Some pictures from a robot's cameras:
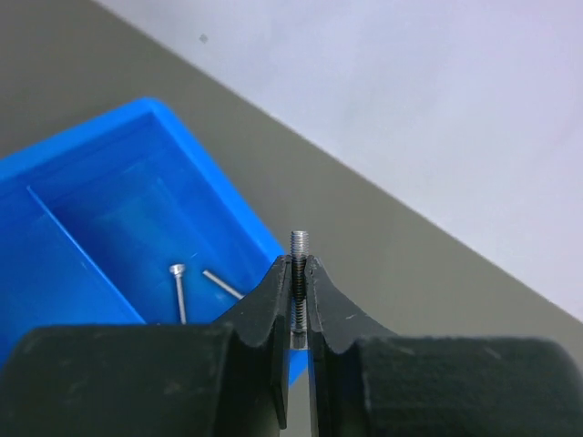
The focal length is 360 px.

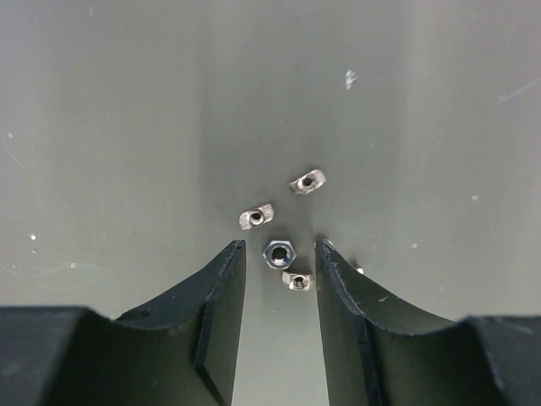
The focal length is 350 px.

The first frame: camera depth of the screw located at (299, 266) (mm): 127
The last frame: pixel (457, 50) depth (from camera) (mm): 142
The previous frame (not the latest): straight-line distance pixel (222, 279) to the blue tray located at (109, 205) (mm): 106
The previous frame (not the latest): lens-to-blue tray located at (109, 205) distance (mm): 273
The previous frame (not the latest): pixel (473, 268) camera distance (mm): 451
